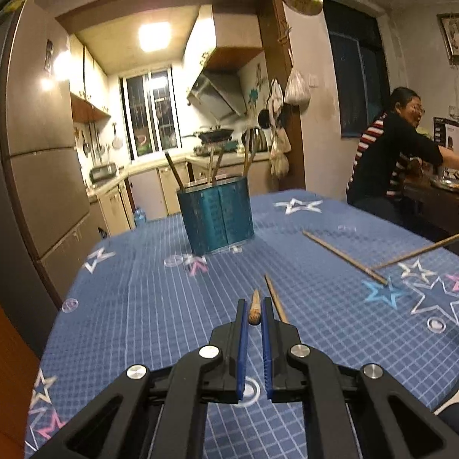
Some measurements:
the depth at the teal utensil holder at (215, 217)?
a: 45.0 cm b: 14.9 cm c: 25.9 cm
a
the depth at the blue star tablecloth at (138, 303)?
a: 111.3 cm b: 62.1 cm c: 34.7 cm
c
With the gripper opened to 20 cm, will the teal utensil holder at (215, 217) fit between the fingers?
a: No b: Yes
b
